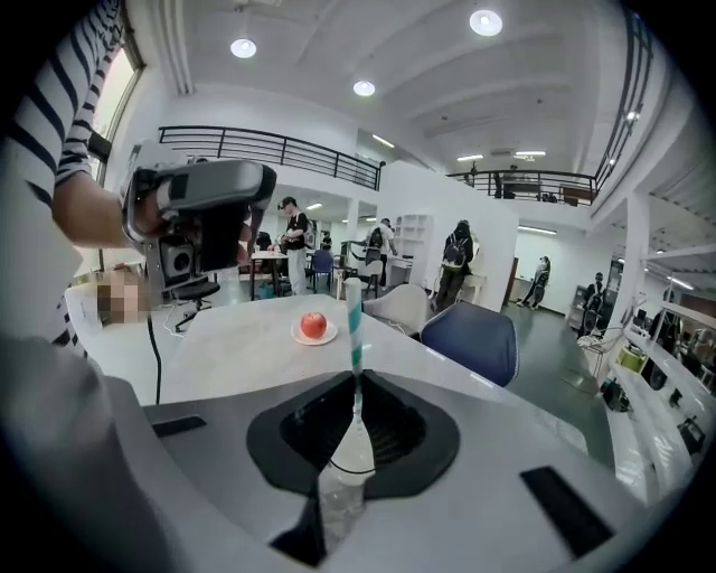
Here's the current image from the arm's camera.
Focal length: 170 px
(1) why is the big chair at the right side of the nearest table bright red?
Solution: it isn't red, that chair is dark blue.
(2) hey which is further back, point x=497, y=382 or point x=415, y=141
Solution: point x=415, y=141
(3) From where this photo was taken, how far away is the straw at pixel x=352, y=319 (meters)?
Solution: 0.08
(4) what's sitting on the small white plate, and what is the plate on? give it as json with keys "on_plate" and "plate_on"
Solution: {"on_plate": "red apple", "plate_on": "white table"}
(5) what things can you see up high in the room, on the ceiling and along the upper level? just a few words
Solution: round lights, strip lights, black railings
